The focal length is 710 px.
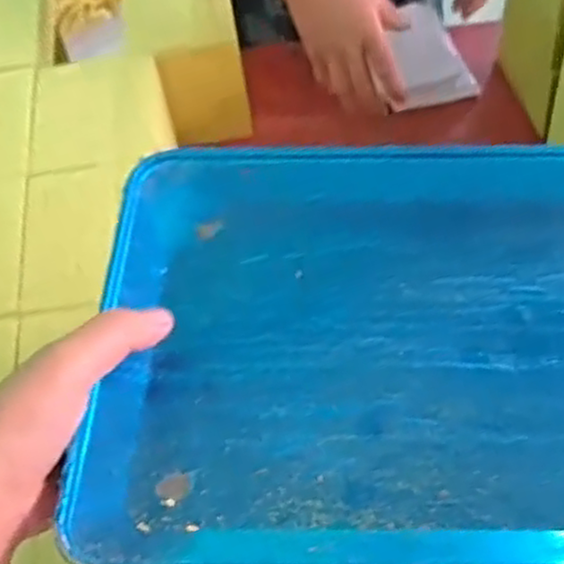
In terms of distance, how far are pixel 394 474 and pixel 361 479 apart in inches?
0.60

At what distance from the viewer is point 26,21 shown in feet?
2.764

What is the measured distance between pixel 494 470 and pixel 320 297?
0.128 metres

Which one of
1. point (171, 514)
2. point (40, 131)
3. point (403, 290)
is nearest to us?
point (171, 514)

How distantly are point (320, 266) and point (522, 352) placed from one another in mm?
115

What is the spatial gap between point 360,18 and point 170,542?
589 millimetres

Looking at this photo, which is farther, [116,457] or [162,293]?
[162,293]

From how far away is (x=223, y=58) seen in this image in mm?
859

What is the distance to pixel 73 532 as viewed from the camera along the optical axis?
0.304m

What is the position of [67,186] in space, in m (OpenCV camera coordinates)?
(-0.185, -0.077, 0.691)

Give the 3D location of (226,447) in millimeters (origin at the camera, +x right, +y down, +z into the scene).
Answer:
(-26, 77, 329)

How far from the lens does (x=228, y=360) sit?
14.19 inches

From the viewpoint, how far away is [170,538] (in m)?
0.302

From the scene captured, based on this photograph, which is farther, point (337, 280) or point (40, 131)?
point (40, 131)

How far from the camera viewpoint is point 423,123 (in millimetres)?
881

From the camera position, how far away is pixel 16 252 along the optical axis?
0.642m

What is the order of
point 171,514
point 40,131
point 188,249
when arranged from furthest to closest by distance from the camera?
point 40,131 > point 188,249 > point 171,514

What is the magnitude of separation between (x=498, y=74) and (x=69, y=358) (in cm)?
74.8

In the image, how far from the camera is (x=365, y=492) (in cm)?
30.7

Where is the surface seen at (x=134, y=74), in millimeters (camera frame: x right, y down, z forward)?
(-142, -198, 800)

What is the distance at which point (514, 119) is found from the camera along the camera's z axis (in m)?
0.864

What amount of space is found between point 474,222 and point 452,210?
13 mm

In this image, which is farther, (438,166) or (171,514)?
(438,166)
